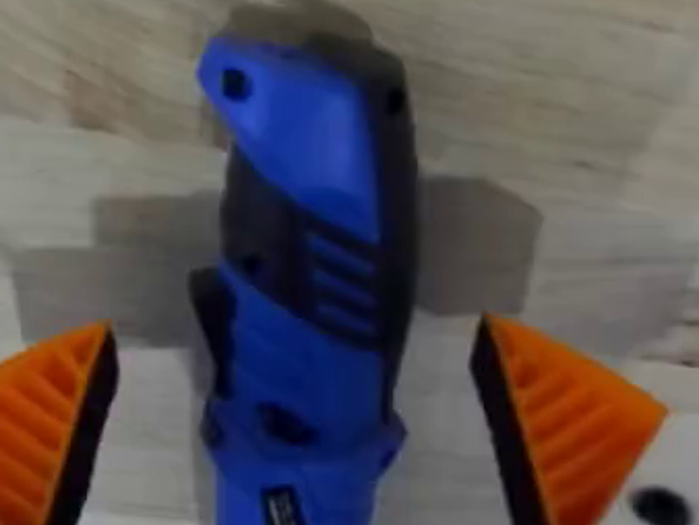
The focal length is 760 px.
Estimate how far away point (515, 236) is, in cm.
20.7
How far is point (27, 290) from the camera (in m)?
0.21
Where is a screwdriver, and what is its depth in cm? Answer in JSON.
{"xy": [311, 182], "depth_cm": 15.9}
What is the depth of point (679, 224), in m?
0.21
